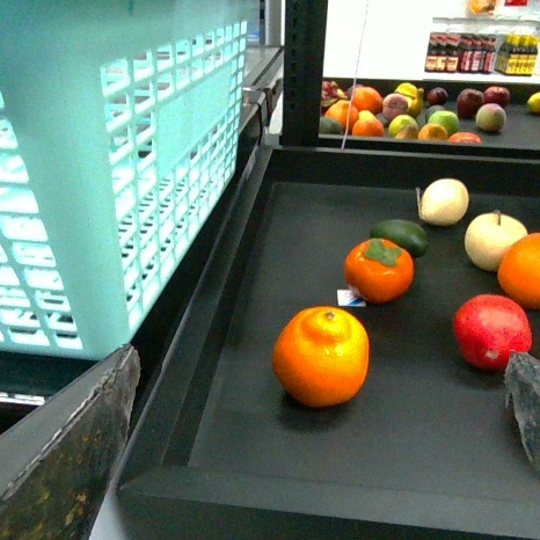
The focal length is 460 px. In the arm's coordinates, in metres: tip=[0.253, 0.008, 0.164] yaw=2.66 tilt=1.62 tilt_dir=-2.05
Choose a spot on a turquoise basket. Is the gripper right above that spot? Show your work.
Turquoise basket: pixel (61, 159)
Where the gripper would land: below the image
Gap right in the image: about -0.104 m
Gap up in the image: about 0.116 m
Image right, in the arm's axes = (cos(yaw), sin(yaw)) = (cos(2.66), sin(2.66)) = (-0.886, 0.463)
Image up, in the arm's axes = (-sin(yaw), cos(yaw)) = (-0.463, -0.886)
Move = gap right * image right + gap up * image up = -0.104 * (-0.886, 0.463) + 0.116 * (-0.463, -0.886) = (0.038, -0.151) m
New position = tip + move = (0.253, 0.008) + (0.038, -0.151) = (0.291, -0.143) m
Length of the move = sqrt(0.038^2 + (-0.151)^2) = 0.156 m
Lined up (within 0.02 m)? 0.156 >= 0.02, so no
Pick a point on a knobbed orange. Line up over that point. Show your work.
Knobbed orange: pixel (320, 355)
Where the gripper would land: below the image
Gap right in the image: about 0.033 m
Gap up in the image: about 0.259 m
Image right, in the arm's axes = (cos(yaw), sin(yaw)) = (cos(2.66), sin(2.66)) = (-0.886, 0.463)
Image up, in the arm's axes = (-sin(yaw), cos(yaw)) = (-0.463, -0.886)
Move = gap right * image right + gap up * image up = 0.033 * (-0.886, 0.463) + 0.259 * (-0.463, -0.886) = (-0.149, -0.214) m
New position = tip + move = (0.253, 0.008) + (-0.149, -0.214) = (0.104, -0.206) m
Length of the move = sqrt((-0.149)^2 + (-0.214)^2) = 0.261 m
Lined up to begin with (within 0.02 m)? 0.261 >= 0.02, so no
